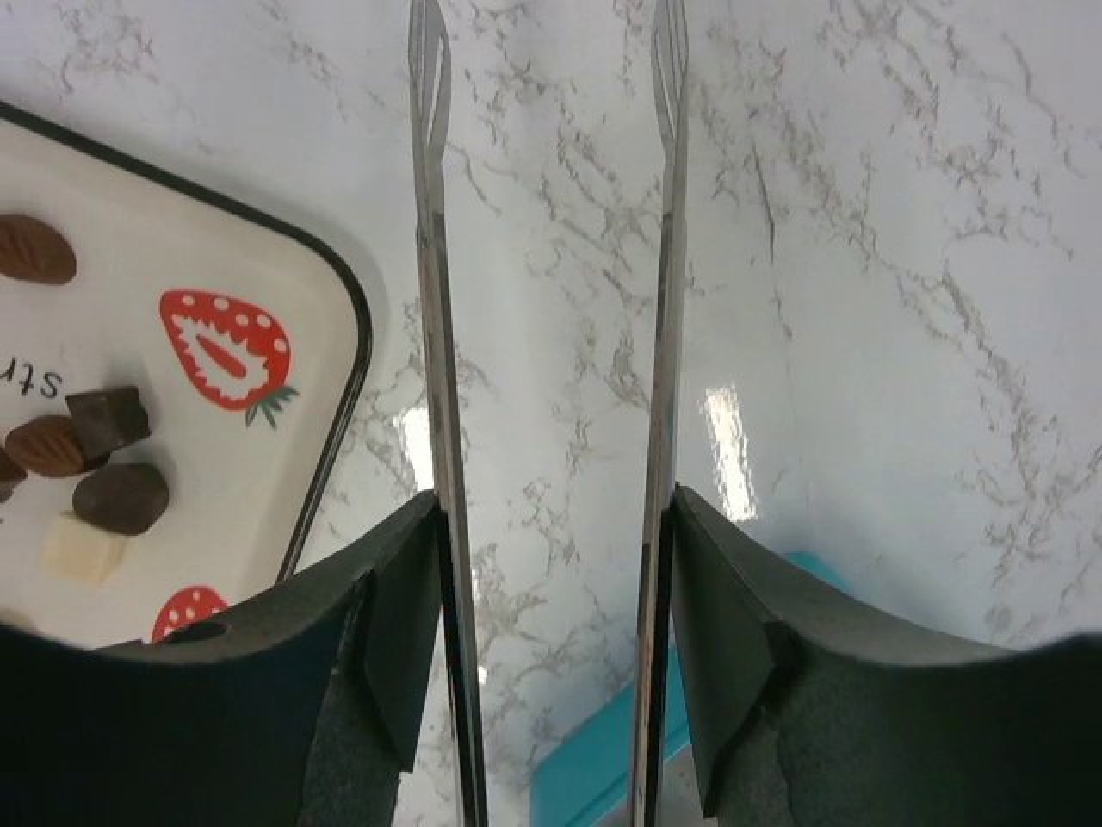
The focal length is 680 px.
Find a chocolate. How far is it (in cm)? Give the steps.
Pixel: (124, 498)
Endpoints: (121, 464), (121, 533)
Span in pixels = 533 - 464 = 69 px
Actual span ~ 3.0 cm
Depth = focal length * actual span / span in pixels = 680 * 3.0 / 69 = 29.6 cm
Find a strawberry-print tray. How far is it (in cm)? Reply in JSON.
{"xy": [204, 302], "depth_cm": 28.2}
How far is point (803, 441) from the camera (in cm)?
30.2
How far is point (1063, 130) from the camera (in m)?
0.282
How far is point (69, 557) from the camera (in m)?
0.283
